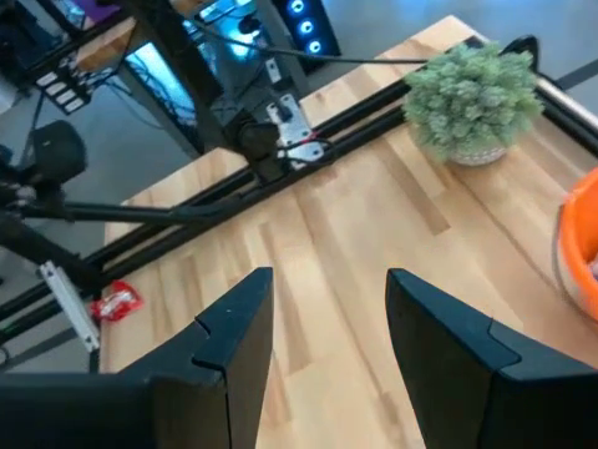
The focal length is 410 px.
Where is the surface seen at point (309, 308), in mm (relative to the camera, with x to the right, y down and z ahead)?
(14, 108, 521)

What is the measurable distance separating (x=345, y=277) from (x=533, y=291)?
0.213 metres

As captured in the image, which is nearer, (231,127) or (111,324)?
(231,127)

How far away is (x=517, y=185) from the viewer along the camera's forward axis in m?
0.494

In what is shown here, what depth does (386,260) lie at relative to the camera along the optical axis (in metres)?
0.512

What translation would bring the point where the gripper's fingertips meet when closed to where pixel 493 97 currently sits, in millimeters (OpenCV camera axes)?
(196, -152, 316)

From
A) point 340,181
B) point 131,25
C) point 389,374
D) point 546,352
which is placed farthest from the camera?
point 131,25

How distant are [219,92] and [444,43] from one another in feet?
1.346

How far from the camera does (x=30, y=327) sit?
720mm

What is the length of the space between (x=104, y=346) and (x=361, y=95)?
1.932 ft

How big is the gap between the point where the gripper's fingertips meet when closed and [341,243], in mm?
447

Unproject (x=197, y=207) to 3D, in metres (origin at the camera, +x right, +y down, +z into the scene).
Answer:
(-0.163, -0.027, 0.654)

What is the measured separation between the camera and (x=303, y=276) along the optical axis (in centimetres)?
55.1

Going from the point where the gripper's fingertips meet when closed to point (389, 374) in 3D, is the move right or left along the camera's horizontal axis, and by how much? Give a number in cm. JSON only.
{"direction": "right", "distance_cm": 8.6}

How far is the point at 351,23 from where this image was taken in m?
2.443

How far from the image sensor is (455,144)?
0.476m

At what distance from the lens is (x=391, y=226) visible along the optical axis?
1.763 feet

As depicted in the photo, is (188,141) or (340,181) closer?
(340,181)

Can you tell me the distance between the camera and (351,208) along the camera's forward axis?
0.580 metres

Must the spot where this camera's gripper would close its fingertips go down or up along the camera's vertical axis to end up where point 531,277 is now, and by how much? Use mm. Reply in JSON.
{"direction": "down", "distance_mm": 39}

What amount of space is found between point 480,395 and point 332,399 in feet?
1.367

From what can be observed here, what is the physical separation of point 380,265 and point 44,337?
6.712 feet

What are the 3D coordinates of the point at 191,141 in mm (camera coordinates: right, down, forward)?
(-479, -369, 1806)

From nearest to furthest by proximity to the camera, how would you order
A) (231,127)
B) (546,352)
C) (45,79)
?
1. (546,352)
2. (231,127)
3. (45,79)

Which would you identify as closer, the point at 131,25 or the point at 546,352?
the point at 546,352

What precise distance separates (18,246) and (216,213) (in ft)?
0.941

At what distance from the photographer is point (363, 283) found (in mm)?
508
